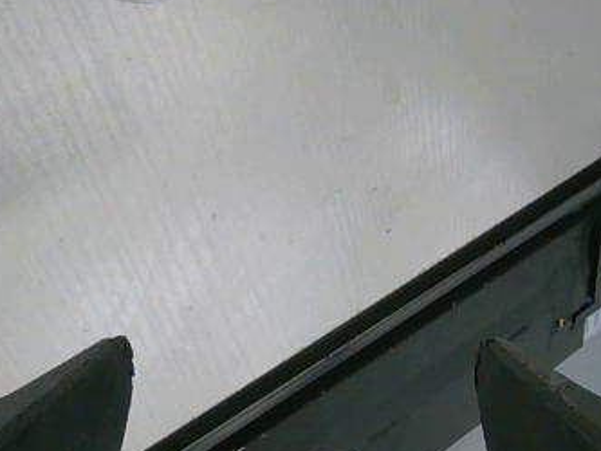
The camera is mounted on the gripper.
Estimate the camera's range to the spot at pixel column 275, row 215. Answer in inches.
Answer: I'd say 12.2 inches.
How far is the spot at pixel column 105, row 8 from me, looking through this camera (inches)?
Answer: It's roughly 9.1 inches from the lens.
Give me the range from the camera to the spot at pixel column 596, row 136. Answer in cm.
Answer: Depth: 42.1 centimeters.
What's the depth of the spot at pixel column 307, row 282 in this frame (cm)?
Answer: It's 33.9 centimeters away.
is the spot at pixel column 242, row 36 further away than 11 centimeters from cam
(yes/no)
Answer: yes
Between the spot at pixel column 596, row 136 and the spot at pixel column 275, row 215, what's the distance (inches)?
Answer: Roughly 8.8 inches in a straight line.
